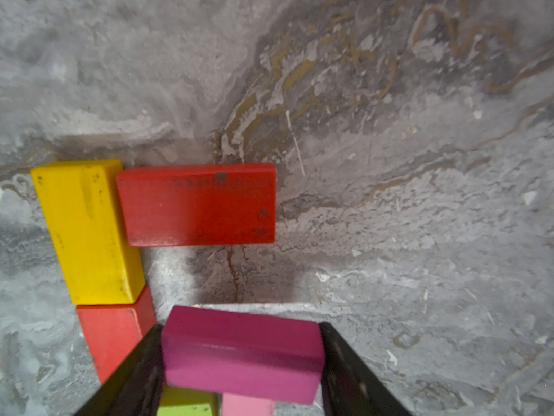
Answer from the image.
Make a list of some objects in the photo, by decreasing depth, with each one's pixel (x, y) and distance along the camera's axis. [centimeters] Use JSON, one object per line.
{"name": "red block", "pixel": [111, 332], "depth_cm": 11.1}
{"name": "yellow block", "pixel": [79, 201], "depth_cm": 9.2}
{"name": "red block", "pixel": [233, 204], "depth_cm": 9.1}
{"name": "pink block", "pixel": [273, 358], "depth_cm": 8.2}

